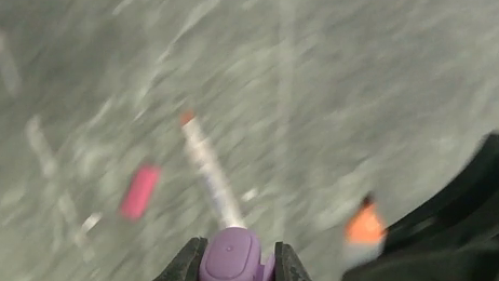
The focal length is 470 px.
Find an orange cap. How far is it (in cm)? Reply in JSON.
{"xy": [364, 229], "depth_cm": 26.5}
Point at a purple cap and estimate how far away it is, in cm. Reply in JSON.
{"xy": [234, 277], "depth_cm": 10.7}
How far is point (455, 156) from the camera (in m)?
0.502
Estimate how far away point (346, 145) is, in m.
0.390
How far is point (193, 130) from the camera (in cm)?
29.8
